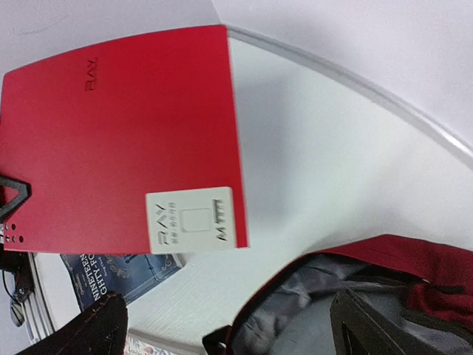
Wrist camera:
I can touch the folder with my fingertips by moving 112 millimetres left, 24 millimetres up and 165 millimetres forward.
